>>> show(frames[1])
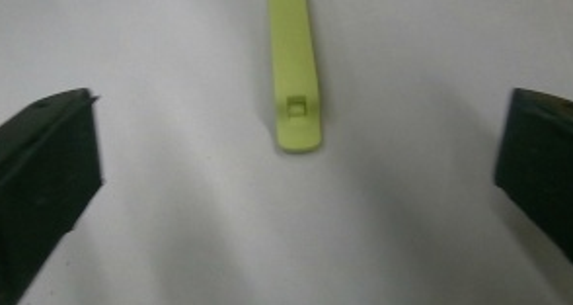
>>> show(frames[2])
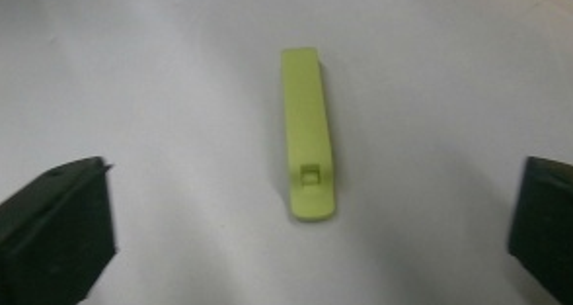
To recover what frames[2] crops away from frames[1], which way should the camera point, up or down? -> Down.
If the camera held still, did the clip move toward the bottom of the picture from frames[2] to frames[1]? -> No.
